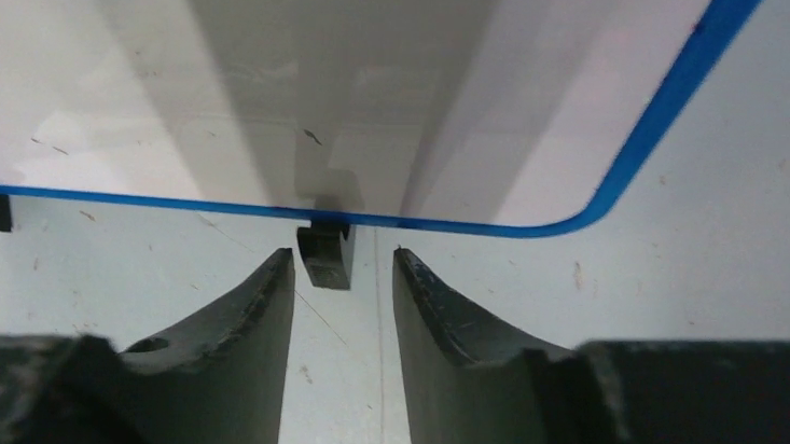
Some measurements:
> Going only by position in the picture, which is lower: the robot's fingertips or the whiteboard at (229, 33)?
the robot's fingertips
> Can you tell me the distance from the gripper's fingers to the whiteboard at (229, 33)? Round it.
3 inches
